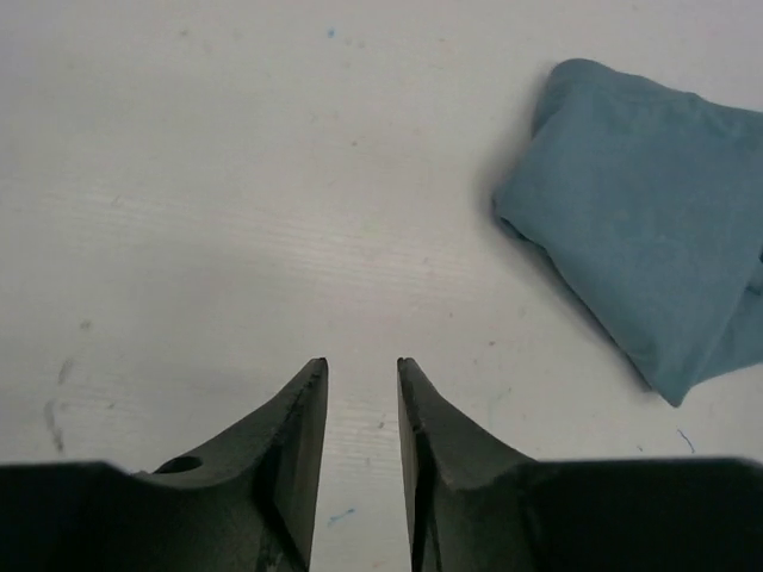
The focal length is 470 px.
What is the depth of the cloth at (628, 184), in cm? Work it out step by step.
Actual size ≈ 18.2 cm
Endpoints: (628, 75), (628, 355)
Size in the image = 355 − 75 = 280 px
Distance from the camera = focal length × actual size ÷ size in the image = 470 × 18.2 ÷ 280 = 30.6 cm
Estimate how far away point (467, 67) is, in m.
0.287
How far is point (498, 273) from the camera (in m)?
0.289
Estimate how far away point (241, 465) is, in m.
0.072
